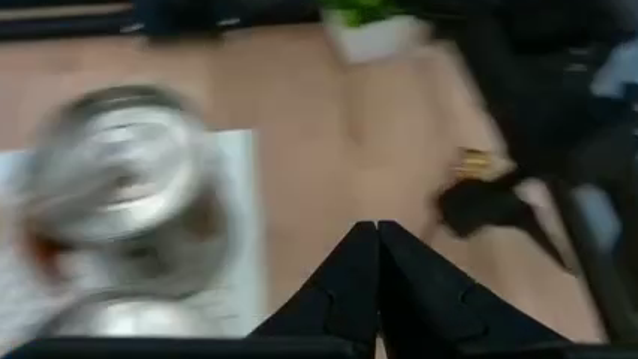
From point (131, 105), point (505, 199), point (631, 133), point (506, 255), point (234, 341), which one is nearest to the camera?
point (234, 341)

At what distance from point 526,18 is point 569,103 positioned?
6.1 centimetres

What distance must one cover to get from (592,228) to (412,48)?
0.889ft

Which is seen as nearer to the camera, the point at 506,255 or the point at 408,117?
the point at 506,255

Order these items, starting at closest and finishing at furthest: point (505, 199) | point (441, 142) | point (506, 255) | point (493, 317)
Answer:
point (493, 317), point (505, 199), point (506, 255), point (441, 142)

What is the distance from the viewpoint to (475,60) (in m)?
0.328

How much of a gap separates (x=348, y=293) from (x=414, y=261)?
0.018 metres

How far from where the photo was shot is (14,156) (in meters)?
0.299

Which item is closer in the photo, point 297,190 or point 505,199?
point 505,199

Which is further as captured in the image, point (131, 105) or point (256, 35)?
point (256, 35)

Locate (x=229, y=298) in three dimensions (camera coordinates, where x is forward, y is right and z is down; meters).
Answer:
(0.262, -0.047, 0.063)

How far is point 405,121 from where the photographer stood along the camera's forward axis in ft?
1.675

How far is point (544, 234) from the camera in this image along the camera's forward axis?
366mm

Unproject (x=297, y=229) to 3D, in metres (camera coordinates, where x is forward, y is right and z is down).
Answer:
(0.448, -0.020, 0.046)

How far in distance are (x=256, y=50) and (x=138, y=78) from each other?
5.24 inches

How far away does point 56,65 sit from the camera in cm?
53.0

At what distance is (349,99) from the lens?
1.712ft

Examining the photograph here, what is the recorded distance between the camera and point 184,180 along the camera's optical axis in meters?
0.197

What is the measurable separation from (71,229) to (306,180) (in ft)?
0.985

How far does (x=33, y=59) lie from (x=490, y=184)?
1.626ft

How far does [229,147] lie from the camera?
0.306m

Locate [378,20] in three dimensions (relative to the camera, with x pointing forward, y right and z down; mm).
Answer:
(480, 60, -161)

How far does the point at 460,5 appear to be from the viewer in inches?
12.17
